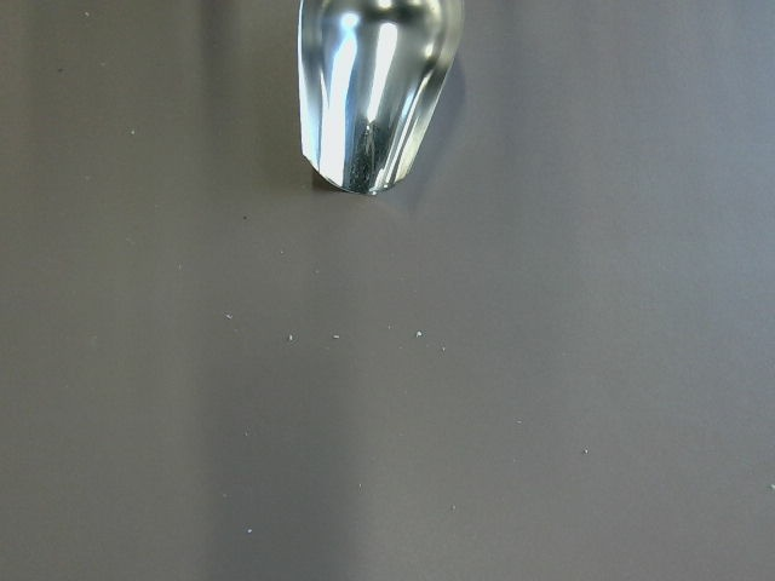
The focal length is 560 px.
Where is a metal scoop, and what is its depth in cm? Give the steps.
Location: (371, 84)
Endpoints: (299, 97), (440, 97)
Span in pixels = 440 - 299 = 141 px
Physical span: about 8.3 cm
Depth = focal length * physical span / span in pixels = 560 * 8.3 / 141 = 33.0 cm
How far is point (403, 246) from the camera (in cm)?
35.1
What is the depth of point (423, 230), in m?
0.35
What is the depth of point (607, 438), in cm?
33.1
